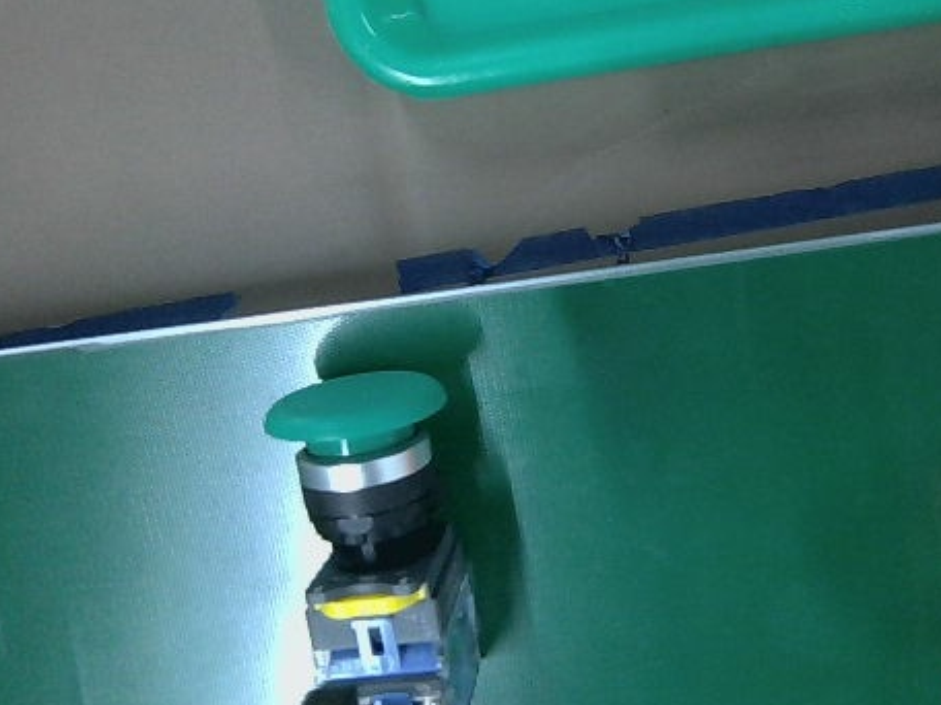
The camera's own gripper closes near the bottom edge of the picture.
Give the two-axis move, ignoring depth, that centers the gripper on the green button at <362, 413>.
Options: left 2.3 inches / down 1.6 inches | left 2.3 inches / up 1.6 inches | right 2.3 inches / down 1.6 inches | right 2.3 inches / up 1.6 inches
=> left 2.3 inches / up 1.6 inches
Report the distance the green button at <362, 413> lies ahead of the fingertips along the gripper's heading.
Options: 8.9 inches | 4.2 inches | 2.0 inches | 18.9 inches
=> 2.0 inches
